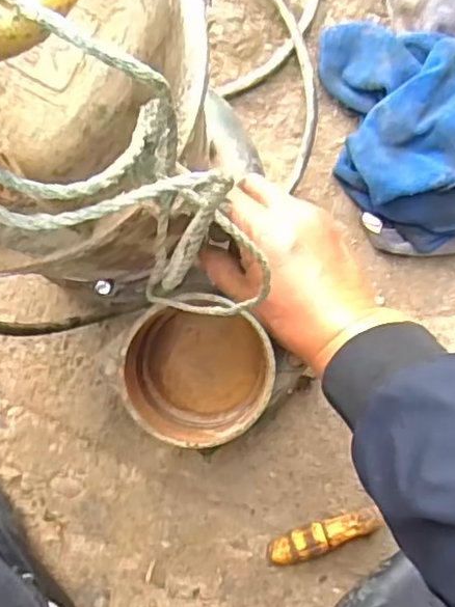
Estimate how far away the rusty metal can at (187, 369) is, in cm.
48.4
